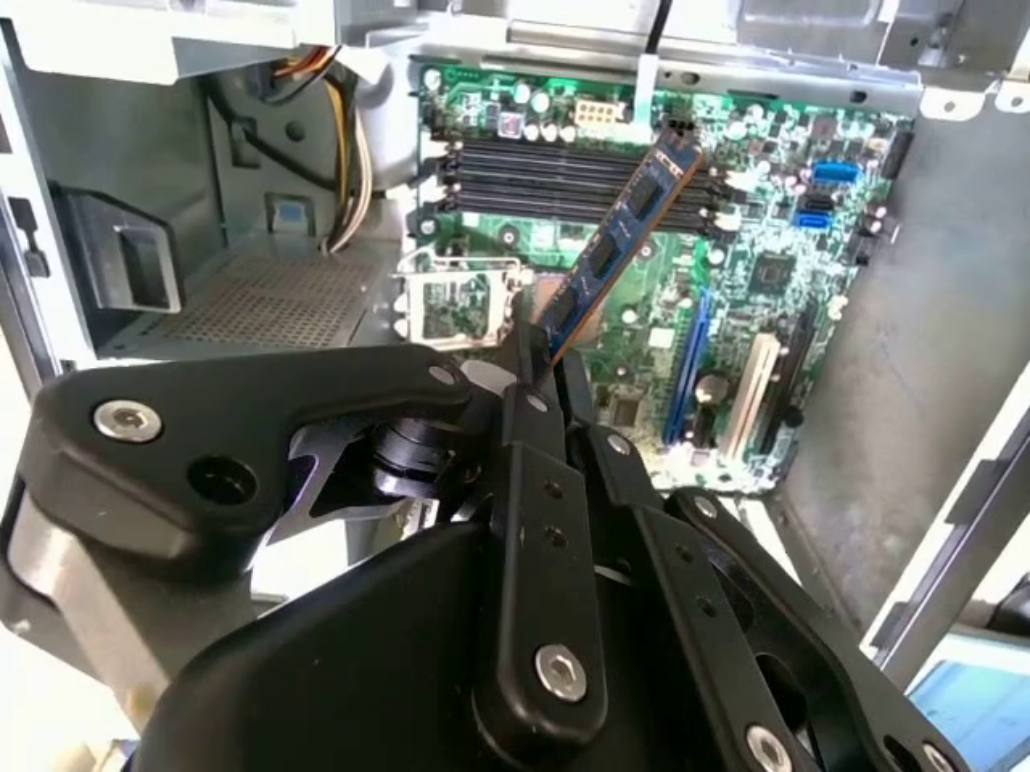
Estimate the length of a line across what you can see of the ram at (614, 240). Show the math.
Real size ≈ 5.4 cm
Edge pixels: (547, 334), (684, 144)
Size in the image = √((684 - 547)² + (334 - 144)²) = 234 px
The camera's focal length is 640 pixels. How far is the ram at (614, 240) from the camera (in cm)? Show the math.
Depth = focal length × real size / size in the image = 640 × 5.4 / 234 = 14.8 cm
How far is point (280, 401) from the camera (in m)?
0.084
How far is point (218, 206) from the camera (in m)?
0.344
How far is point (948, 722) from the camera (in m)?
0.527
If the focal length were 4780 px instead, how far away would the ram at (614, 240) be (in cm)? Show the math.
Depth = focal length × real size / size in the image = 4780 × 5.4 / 234 = 110.3 cm
